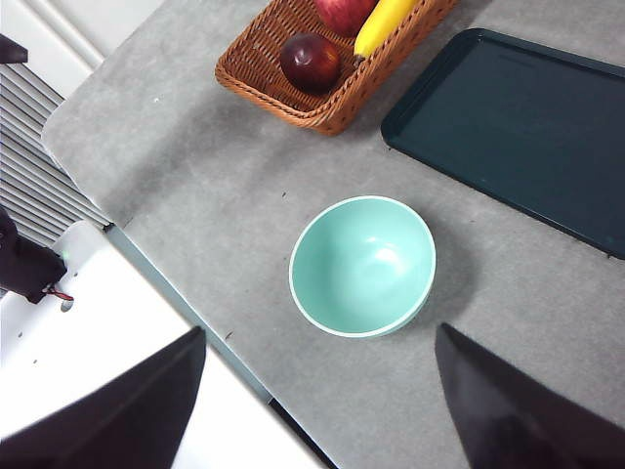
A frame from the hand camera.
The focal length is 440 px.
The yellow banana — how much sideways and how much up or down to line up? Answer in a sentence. Go 6.6 centimetres to the right and 11.3 centimetres up.
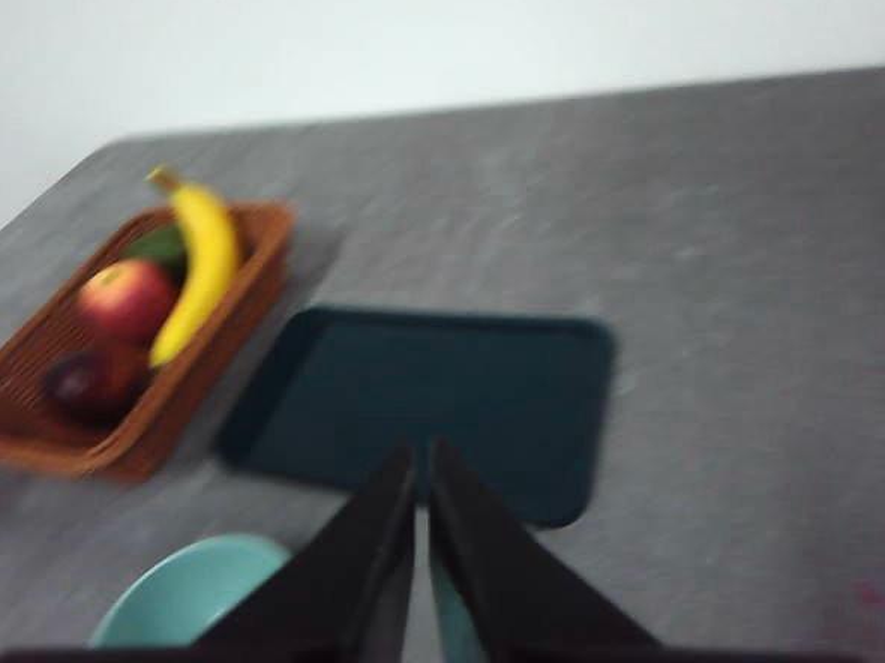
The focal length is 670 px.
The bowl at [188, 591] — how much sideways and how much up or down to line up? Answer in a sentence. Go 12.6 centimetres to the left and 21.1 centimetres down.
